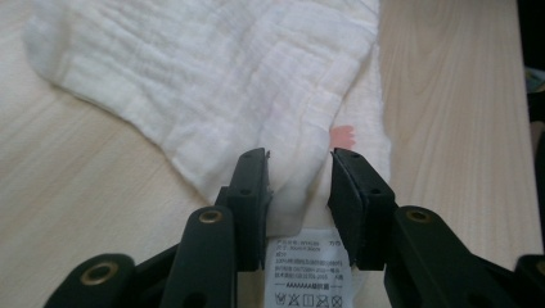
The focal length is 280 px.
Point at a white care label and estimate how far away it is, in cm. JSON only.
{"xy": [306, 272], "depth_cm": 7.8}
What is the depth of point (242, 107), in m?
0.131
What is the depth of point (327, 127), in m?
0.130
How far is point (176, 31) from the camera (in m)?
0.152
